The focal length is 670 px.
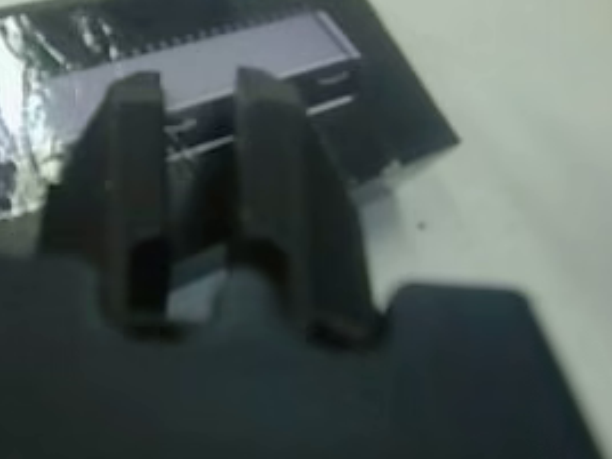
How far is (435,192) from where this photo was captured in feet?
0.532

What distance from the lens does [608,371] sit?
0.541 ft

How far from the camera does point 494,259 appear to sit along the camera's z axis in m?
0.163

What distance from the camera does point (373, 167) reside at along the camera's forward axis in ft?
0.416
